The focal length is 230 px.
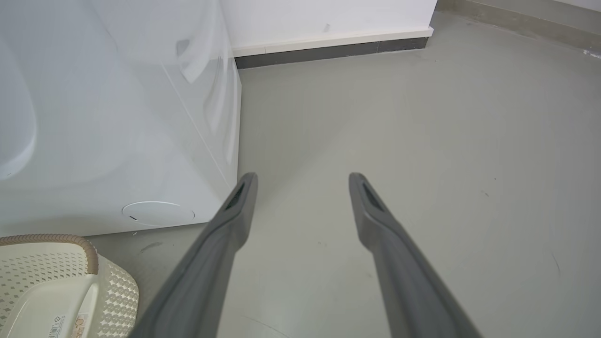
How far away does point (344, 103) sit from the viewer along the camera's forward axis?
69.6 centimetres

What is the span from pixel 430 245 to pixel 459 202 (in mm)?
127

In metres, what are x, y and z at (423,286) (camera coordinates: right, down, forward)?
(0.034, 0.032, 0.061)

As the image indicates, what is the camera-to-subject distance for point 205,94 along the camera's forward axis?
1.285 ft

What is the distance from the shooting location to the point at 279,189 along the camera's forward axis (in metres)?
0.54

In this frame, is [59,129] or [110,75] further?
[59,129]

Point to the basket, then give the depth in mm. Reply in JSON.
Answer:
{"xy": [117, 300], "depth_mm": 333}

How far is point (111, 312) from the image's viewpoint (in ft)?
1.04

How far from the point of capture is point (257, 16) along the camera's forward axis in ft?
2.34

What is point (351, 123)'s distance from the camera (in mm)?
647

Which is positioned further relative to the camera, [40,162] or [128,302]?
[128,302]

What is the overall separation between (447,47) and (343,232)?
83.0cm

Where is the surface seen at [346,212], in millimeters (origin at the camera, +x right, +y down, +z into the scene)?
(102, 100, 493)

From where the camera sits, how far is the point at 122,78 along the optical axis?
200 millimetres

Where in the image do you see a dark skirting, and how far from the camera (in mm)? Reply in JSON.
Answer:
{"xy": [329, 49], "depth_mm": 817}

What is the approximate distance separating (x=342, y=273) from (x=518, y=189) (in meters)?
0.44

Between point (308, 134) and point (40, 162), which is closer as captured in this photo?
point (40, 162)

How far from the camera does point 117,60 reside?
18.8 centimetres
